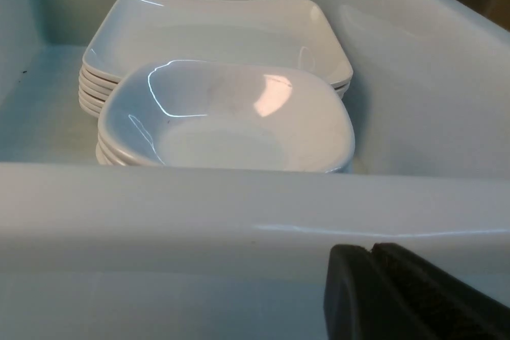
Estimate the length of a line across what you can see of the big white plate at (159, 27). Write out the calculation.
Actual size: about 23.3 cm
Edges: (94, 36), (338, 42)
Size in the image = sqrt((338 - 94)^2 + (42 - 36)^2) = 244 px
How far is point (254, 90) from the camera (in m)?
0.281
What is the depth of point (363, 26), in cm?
41.5
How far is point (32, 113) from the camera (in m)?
0.455
